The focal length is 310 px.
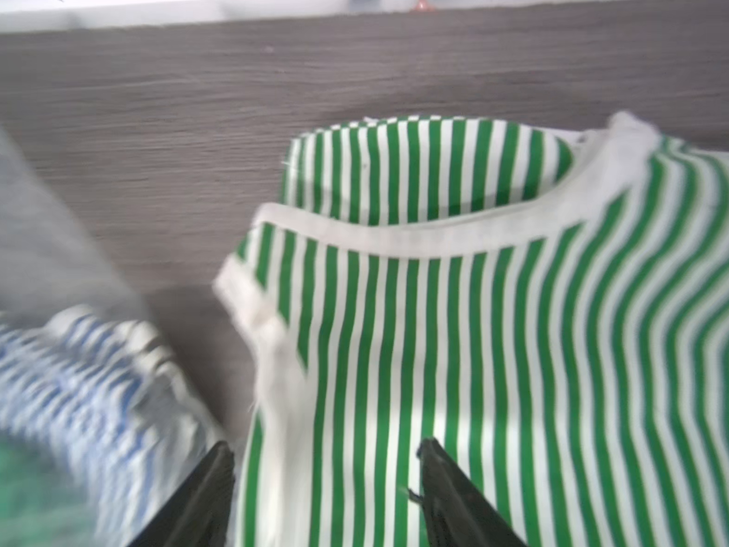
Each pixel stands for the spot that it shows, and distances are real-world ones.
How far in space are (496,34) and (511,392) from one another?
18.5cm

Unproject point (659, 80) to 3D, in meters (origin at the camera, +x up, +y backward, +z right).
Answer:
(0.097, -0.182, 0.157)

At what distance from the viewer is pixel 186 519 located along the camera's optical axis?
0.065 m

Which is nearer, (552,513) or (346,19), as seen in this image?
(552,513)

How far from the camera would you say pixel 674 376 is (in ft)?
0.465

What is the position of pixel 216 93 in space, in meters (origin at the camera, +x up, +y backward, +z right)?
(0.107, -0.193, -0.095)

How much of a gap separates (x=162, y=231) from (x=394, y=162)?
14.3 centimetres

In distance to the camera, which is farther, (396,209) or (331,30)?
(331,30)

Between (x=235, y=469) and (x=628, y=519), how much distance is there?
0.571 ft

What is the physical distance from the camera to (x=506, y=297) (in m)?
0.148

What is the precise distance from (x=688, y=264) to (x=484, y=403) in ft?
0.326

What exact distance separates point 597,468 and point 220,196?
0.224 metres

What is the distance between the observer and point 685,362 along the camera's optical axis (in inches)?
5.57

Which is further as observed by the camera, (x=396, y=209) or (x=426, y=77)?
(x=426, y=77)

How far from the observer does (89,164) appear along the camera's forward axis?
0.190 metres

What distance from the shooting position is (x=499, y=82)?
0.609 feet

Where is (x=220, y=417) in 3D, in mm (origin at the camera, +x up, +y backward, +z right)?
(-75, -166, -80)

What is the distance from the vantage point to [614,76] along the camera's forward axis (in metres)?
0.184

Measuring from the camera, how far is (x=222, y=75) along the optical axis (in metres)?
0.195

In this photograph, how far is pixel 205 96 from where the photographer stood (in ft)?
0.633
